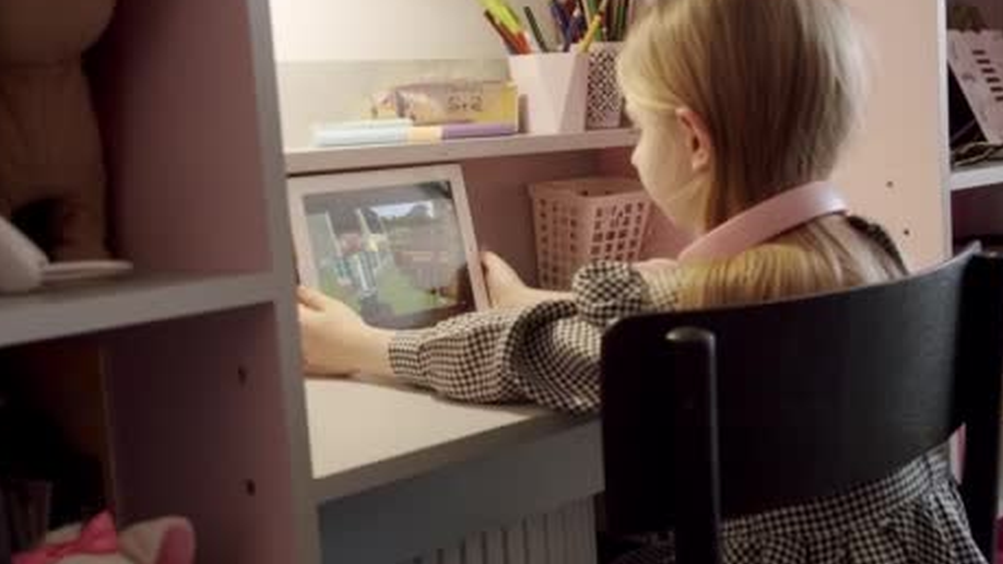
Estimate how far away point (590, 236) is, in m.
1.440
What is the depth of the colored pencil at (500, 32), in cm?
138.4
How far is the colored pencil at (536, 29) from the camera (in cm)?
142.2
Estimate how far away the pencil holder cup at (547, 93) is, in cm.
136.4
